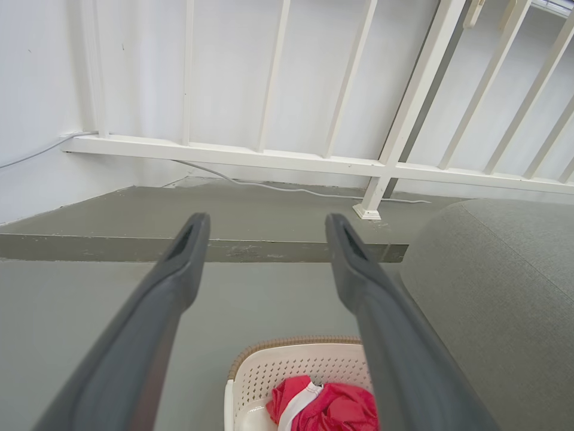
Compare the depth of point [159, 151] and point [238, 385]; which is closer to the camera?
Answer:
Point [238, 385].
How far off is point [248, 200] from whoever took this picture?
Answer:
89.6 cm.
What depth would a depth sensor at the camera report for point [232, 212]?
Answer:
82.7 cm.
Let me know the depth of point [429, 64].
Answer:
73.5 cm.
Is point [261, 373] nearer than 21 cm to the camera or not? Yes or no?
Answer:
No.
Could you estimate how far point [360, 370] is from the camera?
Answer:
51.7 cm.
